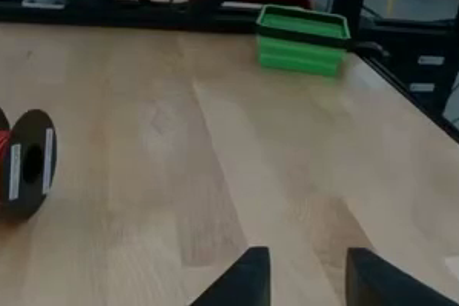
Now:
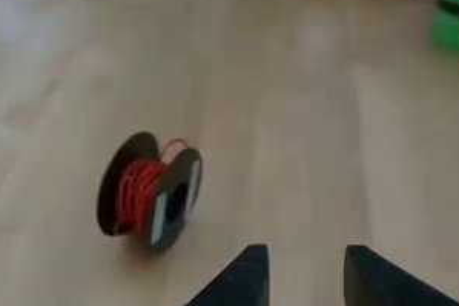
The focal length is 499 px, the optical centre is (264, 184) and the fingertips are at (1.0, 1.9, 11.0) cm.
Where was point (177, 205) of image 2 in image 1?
[34, 167]
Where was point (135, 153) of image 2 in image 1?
out of view
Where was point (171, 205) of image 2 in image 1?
[27, 164]
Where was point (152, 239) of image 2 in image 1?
[10, 195]
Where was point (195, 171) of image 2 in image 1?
[49, 138]
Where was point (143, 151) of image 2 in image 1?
out of view
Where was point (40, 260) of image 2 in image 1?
out of view
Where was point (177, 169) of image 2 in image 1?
[29, 127]
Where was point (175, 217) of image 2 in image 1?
[34, 179]
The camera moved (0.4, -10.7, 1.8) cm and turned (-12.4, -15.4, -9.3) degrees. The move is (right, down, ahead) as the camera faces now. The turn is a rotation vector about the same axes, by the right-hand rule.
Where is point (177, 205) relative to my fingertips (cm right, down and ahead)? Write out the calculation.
In image 1: (34, 167)
Lens distortion: small
With the camera's turn undone = (34, 167) rotated by (12.4, 15.4, 9.3) degrees = (190, 37)
Disparity in y = 37 - 205 = -168 px
Pixels from centre = 37 - 184 = -147 px
Depth = (focal length * move down - pixels from centre * move ahead) / disparity = (499 * (-10.7) - (-147) * 1.8) / (-168) = (-5339.3 - (-264.6)) / (-168) = -5074.7 / (-168) = 30.2 cm
Right of the camera = (x - centre x) * depth / focal length = (177 - 264) * 30.2 / 499 = -5.3 cm
Down from the camera = (y - centre y) * depth / focal length = (205 - 184) * 30.2 / 499 = 1.3 cm
Offset = (right, down, depth) - fingertips = (-5.3, 1.3, 30.2) - (1.0, 1.9, 11.0) = (-6.3, -0.6, 19.2) cm
Is that point where the fingertips would close? no
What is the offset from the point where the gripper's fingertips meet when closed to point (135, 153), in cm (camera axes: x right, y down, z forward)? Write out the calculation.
In image 1: out of view, so can't triangulate
Depth by eye ≈ 29.9 cm
Right of the camera = (x - centre x) * depth / focal length = (135 - 264) * 29.9 / 499 = -7.7 cm
Down from the camera = (y - centre y) * depth / focal length = (153 - 184) * 29.9 / 499 = -1.9 cm
Offset = (right, down, depth) - fingertips = (-7.7, -1.9, 29.9) - (1.0, 1.9, 11.0) = (-8.7, -3.8, 18.9) cm
Is that point where the fingertips would close? no
